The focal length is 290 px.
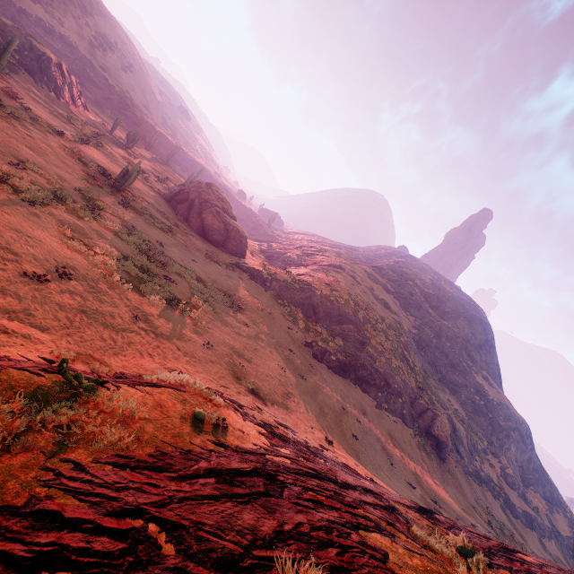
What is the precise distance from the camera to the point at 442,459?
28.4 meters

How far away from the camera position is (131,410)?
454 centimetres

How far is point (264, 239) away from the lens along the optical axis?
210 feet

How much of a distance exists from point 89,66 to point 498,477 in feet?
301

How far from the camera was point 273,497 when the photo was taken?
12.7 ft

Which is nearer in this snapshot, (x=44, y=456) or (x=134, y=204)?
(x=44, y=456)

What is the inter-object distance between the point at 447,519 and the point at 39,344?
448 inches

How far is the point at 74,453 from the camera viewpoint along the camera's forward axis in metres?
3.78

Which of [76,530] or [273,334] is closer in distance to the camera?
[76,530]

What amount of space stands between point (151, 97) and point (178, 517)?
9102cm

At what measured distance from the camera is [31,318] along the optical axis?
809 centimetres

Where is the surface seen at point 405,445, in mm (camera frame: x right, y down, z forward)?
(10274, 13686, 24812)

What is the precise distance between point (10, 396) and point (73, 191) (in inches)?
665

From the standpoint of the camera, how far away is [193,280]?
753 inches

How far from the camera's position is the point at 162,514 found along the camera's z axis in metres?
3.03

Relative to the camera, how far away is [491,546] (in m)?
6.46

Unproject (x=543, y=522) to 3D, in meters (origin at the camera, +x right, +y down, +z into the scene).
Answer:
(32.79, 30.15, 36.75)

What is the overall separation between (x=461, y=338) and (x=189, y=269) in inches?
2110

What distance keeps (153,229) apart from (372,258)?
59652 millimetres

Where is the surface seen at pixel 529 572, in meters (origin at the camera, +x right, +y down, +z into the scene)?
(4.80, 5.66, 5.68)

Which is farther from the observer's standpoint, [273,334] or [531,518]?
[531,518]

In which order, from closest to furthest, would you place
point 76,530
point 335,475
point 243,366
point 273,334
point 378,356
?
point 76,530 → point 335,475 → point 243,366 → point 273,334 → point 378,356

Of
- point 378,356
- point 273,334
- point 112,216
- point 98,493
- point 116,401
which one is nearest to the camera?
point 98,493
